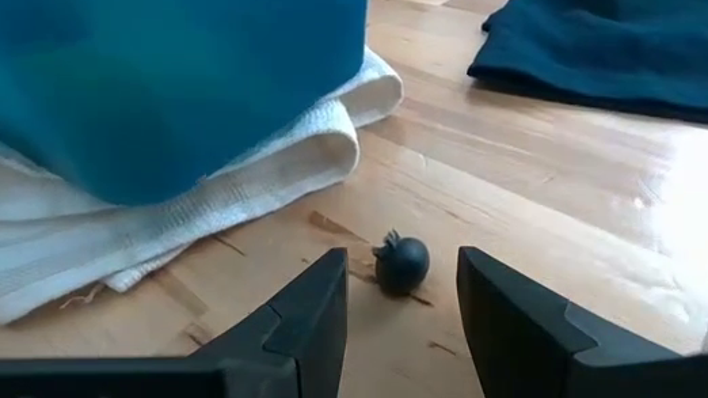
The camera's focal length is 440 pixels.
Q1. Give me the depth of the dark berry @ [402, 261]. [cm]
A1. 11.5 cm

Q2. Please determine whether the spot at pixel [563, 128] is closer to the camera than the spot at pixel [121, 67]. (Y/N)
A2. N

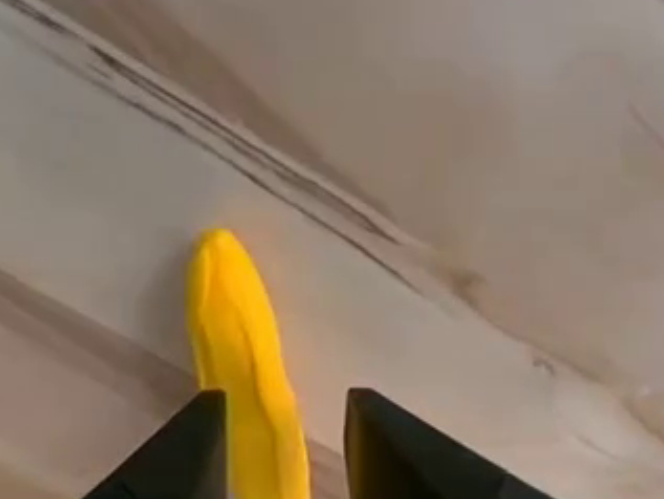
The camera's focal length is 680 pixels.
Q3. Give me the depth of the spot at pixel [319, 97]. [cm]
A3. 10.1 cm

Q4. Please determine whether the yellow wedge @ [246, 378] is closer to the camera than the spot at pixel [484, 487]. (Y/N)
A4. N

